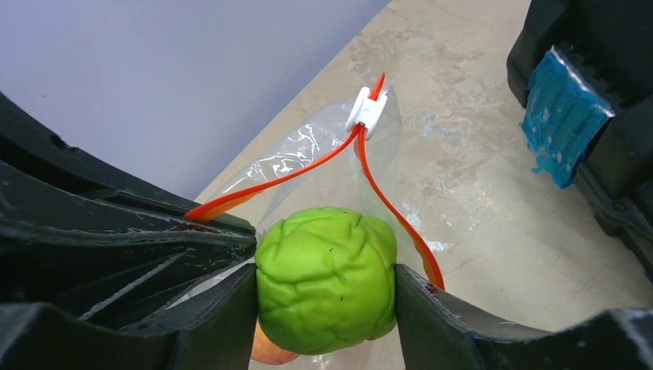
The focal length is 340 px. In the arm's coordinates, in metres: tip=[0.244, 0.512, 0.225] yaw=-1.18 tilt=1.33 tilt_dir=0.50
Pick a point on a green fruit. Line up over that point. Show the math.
Green fruit: at (325, 257)
Spot straight below the gripper: (327, 271)
Gap right in the picture ~ 0.012 m
Gap up in the picture ~ -0.005 m (measured in the arm's xy plane; from this camera angle, the point appears above the landing spot)
Picture right, in the arm's axes = (cos(yaw), sin(yaw)) = (cos(-1.18), sin(-1.18)) = (0.381, -0.925)
Picture up, in the arm's axes = (-sin(yaw), cos(yaw)) = (0.925, 0.381)
Move = gap right * picture right + gap up * picture up = 0.012 * (0.381, -0.925) + (-0.005) * (0.925, 0.381) = (0.000, -0.013) m
Goal = tip + move = (0.244, 0.512) + (0.000, -0.013) = (0.244, 0.499) m
Length of the move = sqrt(0.000**2 + (-0.013)**2) = 0.013 m
Lined up already (within 0.02 m)? 0.013 < 0.02, so yes
